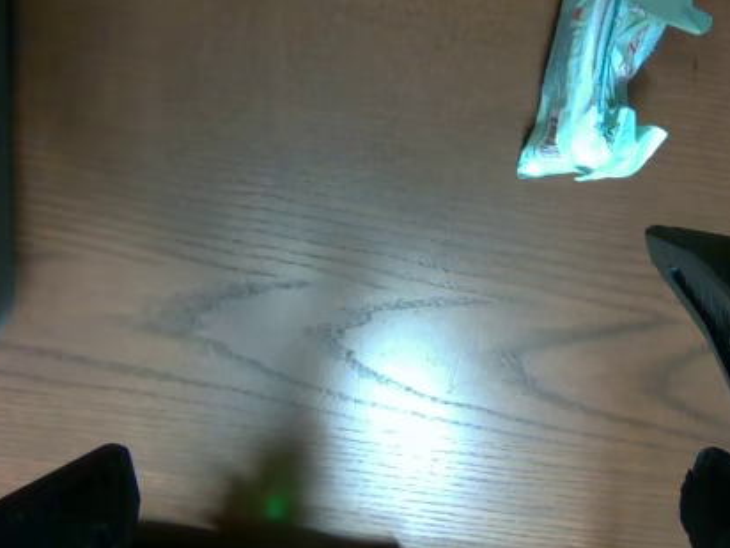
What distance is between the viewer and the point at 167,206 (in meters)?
0.337

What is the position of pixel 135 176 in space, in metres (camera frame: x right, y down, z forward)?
(-0.128, -0.055, 0.333)

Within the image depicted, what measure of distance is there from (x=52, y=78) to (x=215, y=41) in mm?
91

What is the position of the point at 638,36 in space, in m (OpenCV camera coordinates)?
(0.132, -0.115, 0.268)

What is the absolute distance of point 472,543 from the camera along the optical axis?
0.404 meters

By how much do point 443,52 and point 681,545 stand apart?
37.4 cm

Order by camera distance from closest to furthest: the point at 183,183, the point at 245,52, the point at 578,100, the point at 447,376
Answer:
the point at 578,100 < the point at 245,52 < the point at 183,183 < the point at 447,376

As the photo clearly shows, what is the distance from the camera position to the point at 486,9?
11.41 inches

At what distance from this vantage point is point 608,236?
1.062 feet

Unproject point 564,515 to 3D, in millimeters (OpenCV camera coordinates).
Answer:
(140, 169, 391)

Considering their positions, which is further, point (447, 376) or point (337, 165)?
point (447, 376)

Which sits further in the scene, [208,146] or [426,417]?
[426,417]

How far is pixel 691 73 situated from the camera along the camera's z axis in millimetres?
292

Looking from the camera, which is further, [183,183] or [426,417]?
[426,417]

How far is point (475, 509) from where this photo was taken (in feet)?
1.292

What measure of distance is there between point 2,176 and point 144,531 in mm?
255

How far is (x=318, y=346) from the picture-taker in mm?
360

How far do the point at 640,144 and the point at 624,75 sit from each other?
43 millimetres

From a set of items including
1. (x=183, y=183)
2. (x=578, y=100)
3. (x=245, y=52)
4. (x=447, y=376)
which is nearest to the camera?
(x=578, y=100)

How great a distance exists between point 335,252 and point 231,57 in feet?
0.388

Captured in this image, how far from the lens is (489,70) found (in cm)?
29.9

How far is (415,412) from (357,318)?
7.5 cm

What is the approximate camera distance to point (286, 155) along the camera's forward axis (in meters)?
0.322
